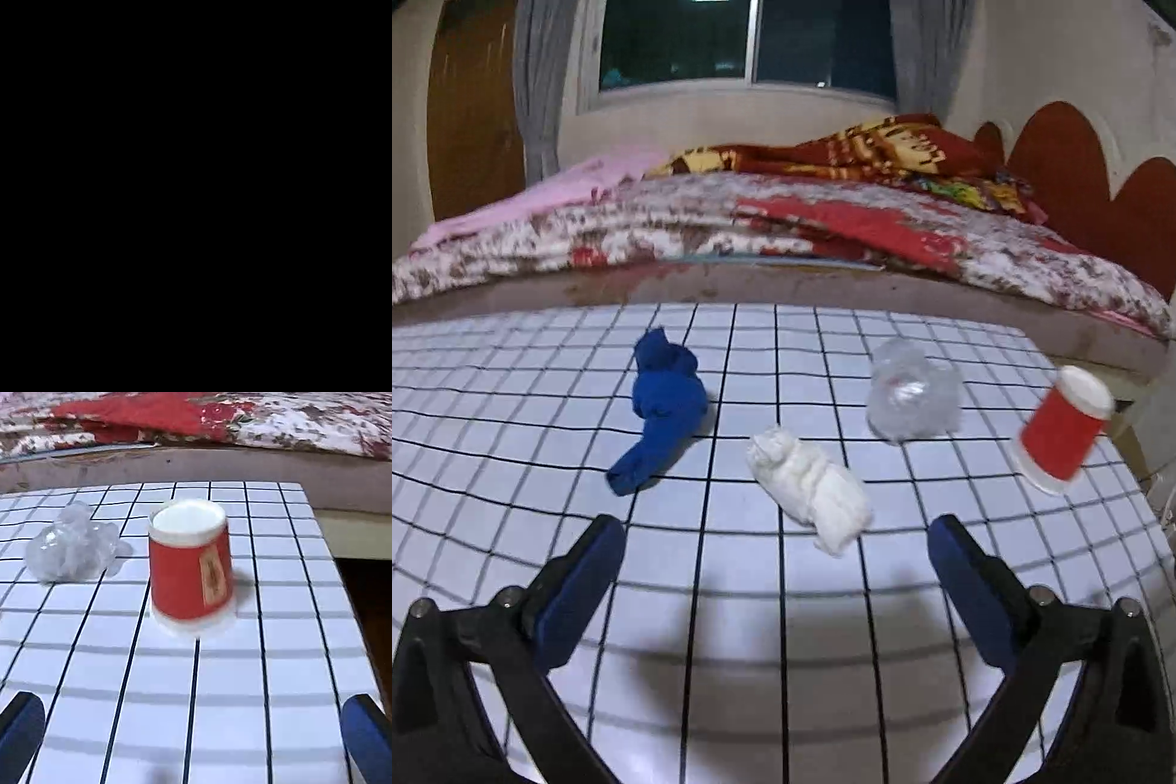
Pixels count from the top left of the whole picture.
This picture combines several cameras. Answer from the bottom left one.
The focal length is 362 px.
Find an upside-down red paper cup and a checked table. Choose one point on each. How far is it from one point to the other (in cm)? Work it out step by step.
Upside-down red paper cup: pixel (191, 569), depth: about 23.2 cm
Checked table: pixel (217, 745), depth: about 19.3 cm
Gap across the image: about 10.4 cm
Depth gap = 23.2 - 19.3 = 3.9 cm
Straight-line distance = sqrt(gap across the image^2 + depth gap^2) = sqrt(10.4^2 + 3.9^2) = 11.1 cm
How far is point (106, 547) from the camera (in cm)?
31.5
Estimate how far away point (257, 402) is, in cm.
52.2
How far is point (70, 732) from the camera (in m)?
0.203
